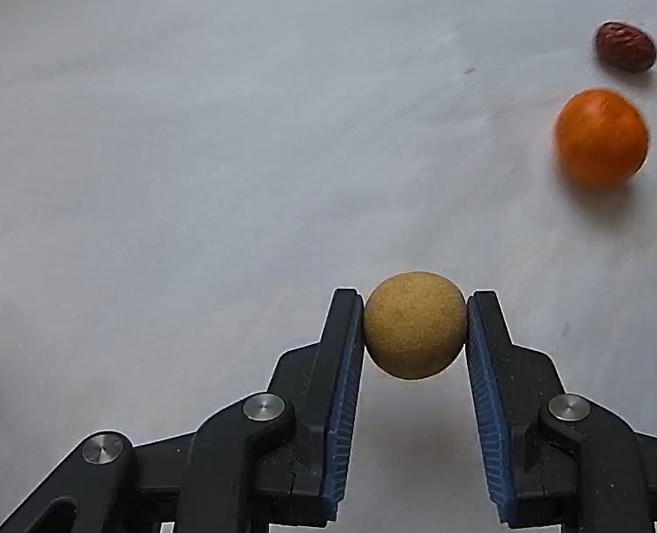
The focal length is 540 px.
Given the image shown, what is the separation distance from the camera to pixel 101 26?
0.20 m

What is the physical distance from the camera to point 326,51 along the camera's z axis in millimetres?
188

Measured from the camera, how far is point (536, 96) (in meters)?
0.18

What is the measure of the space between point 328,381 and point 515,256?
0.09 meters

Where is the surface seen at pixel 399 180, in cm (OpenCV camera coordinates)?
(2.3, -2.8, 17.0)

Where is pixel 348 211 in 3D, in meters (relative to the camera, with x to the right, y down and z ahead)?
(0.006, -0.017, 0.167)

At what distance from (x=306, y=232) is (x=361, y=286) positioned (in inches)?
0.94

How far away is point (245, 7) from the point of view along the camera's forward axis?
196 mm

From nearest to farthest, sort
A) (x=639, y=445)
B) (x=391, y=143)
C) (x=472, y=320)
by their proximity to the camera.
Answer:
(x=639, y=445) < (x=472, y=320) < (x=391, y=143)

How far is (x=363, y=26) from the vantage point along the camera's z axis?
0.19 m

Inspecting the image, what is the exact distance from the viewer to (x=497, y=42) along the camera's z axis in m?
0.19

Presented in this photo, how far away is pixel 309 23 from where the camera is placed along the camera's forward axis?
0.633ft

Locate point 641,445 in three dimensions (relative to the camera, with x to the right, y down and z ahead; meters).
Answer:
(0.048, 0.031, 0.072)

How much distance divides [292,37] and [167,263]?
0.10m

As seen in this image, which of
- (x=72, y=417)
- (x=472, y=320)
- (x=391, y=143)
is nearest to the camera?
(x=472, y=320)

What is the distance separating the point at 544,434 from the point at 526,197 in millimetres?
109

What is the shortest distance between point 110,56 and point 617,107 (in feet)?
0.62

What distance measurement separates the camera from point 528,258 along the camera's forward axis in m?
0.16

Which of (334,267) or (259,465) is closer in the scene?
(259,465)

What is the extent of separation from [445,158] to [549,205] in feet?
0.13

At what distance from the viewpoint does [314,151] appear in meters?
0.17

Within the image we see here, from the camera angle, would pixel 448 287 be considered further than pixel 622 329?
No

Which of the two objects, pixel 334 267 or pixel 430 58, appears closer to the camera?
pixel 334 267
